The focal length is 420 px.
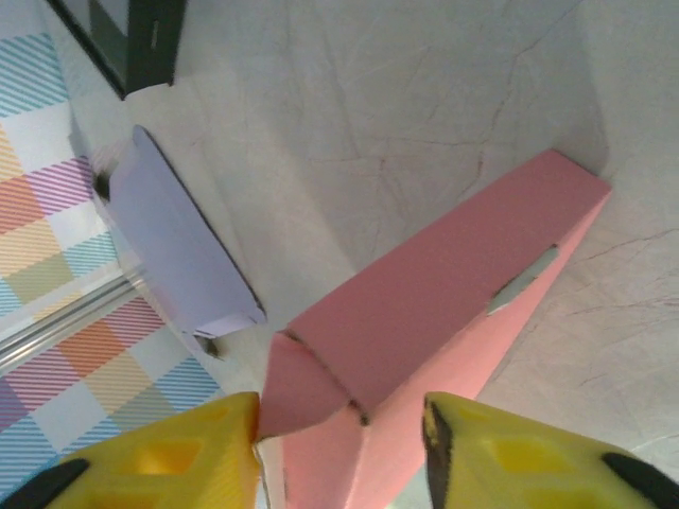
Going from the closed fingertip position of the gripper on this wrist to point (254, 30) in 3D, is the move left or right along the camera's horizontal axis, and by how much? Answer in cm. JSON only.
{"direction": "left", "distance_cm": 4.7}

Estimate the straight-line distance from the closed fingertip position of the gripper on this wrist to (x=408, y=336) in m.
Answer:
0.023

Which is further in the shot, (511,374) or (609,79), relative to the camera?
(511,374)

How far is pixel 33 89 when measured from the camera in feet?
1.574

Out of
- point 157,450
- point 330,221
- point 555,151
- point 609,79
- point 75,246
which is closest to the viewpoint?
point 157,450

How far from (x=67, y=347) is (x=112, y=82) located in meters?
0.655

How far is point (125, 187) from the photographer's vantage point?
19.67 inches

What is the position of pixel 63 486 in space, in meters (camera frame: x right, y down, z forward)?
(-0.038, 0.032, 0.058)

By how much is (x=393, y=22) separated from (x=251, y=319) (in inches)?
13.57

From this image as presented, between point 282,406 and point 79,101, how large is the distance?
0.537m

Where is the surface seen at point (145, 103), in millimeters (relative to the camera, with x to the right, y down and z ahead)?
(-170, -138, 373)

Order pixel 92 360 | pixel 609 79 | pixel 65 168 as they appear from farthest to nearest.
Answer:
pixel 92 360 → pixel 65 168 → pixel 609 79

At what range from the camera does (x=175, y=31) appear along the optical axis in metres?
0.277

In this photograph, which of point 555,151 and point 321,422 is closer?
point 321,422

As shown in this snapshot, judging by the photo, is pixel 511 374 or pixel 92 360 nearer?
pixel 511 374

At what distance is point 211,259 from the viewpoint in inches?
17.34

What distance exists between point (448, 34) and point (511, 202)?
0.252 ft

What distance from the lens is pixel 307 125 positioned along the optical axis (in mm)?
246

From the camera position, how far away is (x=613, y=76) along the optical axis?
13.5 cm

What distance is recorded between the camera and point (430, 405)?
0.084 meters

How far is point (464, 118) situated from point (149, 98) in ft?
0.976

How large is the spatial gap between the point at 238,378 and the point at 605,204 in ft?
1.872

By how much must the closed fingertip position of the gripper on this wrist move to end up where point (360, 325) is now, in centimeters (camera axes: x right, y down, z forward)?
(0.4, -1.9, 0.3)

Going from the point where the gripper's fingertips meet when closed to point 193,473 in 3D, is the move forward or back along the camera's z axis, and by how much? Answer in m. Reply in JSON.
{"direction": "back", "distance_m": 0.032}

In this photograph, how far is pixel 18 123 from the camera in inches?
19.48

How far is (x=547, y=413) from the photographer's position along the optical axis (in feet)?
0.758

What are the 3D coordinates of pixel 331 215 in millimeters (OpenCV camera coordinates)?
(-2, -26, 273)
